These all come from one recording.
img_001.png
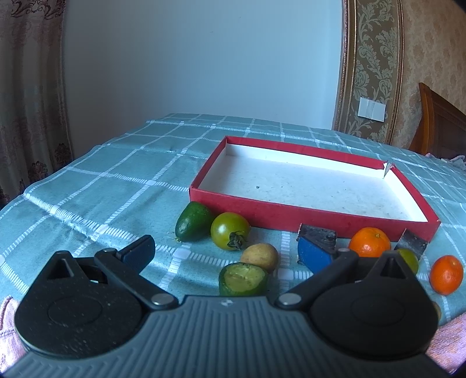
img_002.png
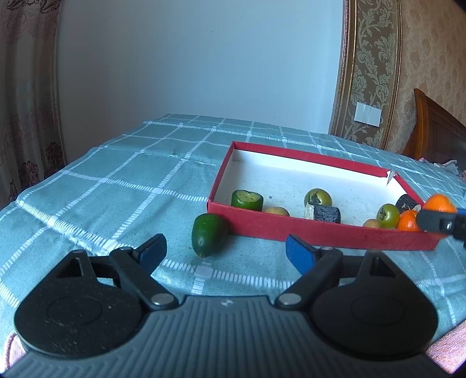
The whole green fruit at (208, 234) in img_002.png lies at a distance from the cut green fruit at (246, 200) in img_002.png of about 2.1 in.
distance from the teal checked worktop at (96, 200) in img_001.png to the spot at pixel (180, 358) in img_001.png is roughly 9.8 in
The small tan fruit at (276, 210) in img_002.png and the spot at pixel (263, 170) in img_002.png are 5.7 in apart.
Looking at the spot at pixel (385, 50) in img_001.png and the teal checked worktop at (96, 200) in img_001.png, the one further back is the spot at pixel (385, 50) in img_001.png.
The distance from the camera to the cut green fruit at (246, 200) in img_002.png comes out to 8.0 in.
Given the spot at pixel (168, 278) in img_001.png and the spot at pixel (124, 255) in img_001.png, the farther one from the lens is the spot at pixel (168, 278) in img_001.png.
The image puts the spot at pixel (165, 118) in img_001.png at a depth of 25.2 in.
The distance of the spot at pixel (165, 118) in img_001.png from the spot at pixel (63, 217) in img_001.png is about 19.9 in.
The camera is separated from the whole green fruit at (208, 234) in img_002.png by 6.8 in.
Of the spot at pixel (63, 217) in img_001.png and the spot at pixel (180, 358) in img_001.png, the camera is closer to the spot at pixel (180, 358) in img_001.png.
